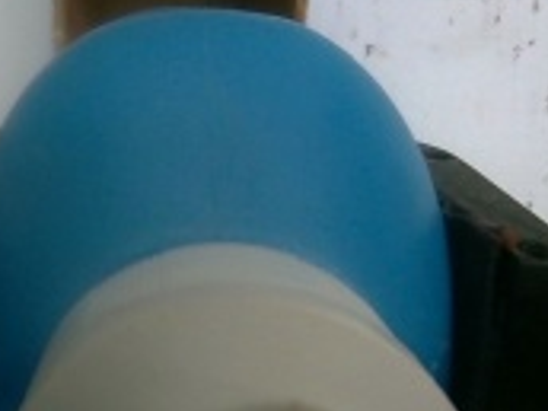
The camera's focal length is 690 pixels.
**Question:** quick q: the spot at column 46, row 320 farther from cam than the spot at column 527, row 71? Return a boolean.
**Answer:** false

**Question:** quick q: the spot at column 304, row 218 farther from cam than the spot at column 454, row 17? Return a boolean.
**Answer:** false

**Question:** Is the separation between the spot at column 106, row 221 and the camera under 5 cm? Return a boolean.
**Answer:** false

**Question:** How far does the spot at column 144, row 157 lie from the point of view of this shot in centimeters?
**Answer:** I'd say 7.3 cm.

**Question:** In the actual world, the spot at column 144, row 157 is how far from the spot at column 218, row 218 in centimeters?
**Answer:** Straight line: 1.0 cm.

